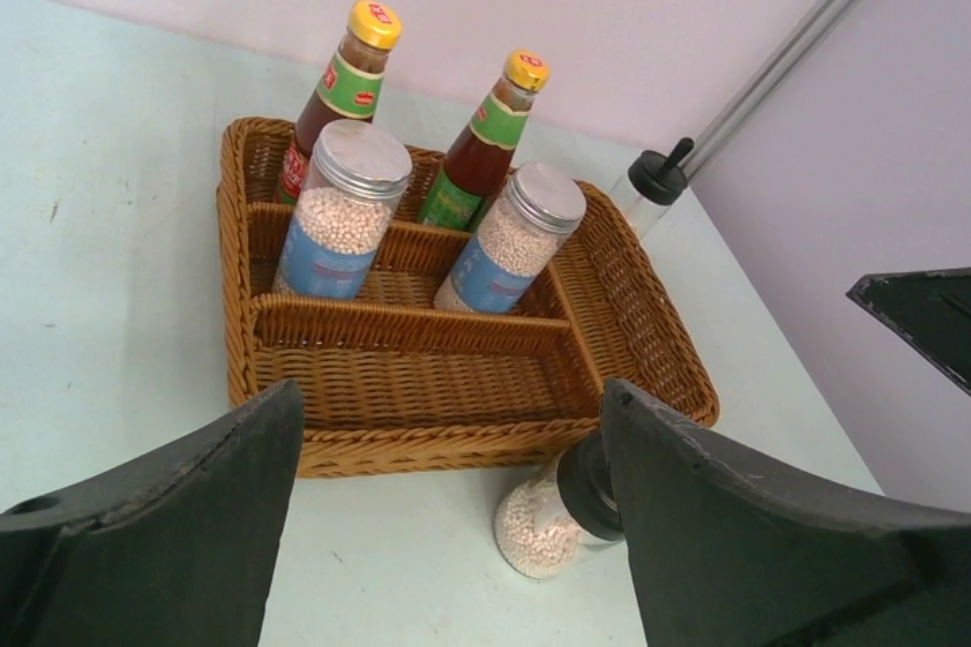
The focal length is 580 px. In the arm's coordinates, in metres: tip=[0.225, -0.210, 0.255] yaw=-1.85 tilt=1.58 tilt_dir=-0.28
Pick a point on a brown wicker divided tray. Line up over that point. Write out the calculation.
Brown wicker divided tray: pixel (444, 390)
Where the gripper would land: (267, 617)
Offset right in the picture ≈ 0.100 m
Offset up in the picture ≈ 0.171 m
Picture right, in the arm's axes = (cos(yaw), sin(yaw)) = (cos(-1.85), sin(-1.85)) = (-0.276, -0.961)
Picture up, in the arm's axes = (-sin(yaw), cos(yaw)) = (0.961, -0.276)
Move = offset right · picture right + offset up · picture up = 0.100 · (-0.276, -0.961) + 0.171 · (0.961, -0.276) = (0.137, -0.143) m
Target = tip + move = (0.225, -0.210) + (0.137, -0.143) = (0.362, -0.353) m
Distance to move = √(0.137² + (-0.143)²) = 0.198 m
Already lined up (within 0.02 m)? 0.198 ≥ 0.02, so no
